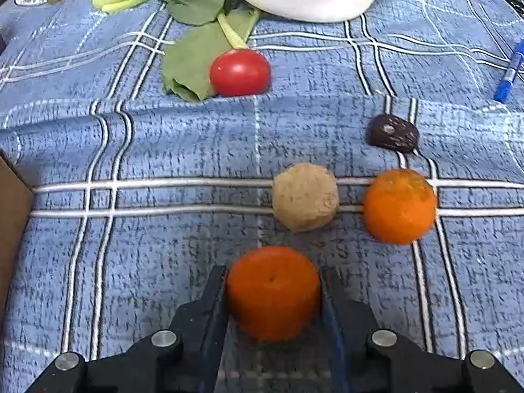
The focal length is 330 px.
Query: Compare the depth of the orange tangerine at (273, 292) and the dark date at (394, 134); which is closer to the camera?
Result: The orange tangerine.
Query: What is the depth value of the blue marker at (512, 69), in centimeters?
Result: Around 20.7 cm.
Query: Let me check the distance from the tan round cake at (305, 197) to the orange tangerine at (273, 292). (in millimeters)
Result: Around 44 mm.
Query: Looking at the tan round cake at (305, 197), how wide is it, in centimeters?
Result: Around 2.8 cm.
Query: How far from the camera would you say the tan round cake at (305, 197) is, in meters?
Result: Around 0.132 m.
